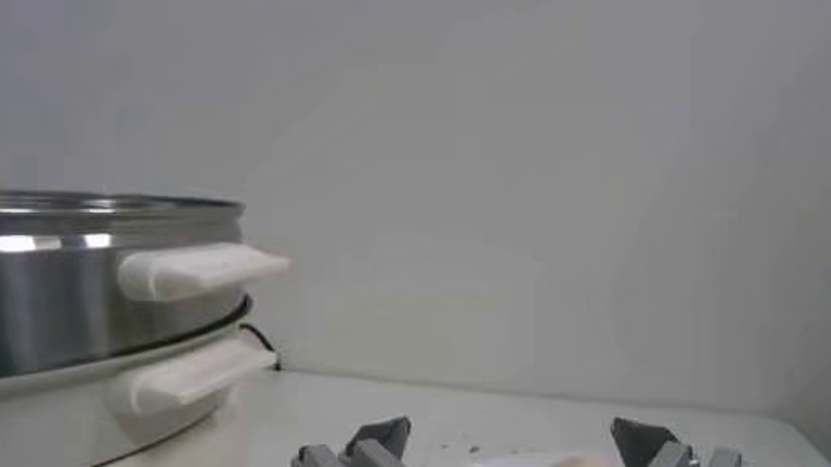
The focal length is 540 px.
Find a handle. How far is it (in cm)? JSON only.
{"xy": [175, 275], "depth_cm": 25.9}
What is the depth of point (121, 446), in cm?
27.9
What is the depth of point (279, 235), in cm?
65.3
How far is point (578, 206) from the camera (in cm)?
58.4
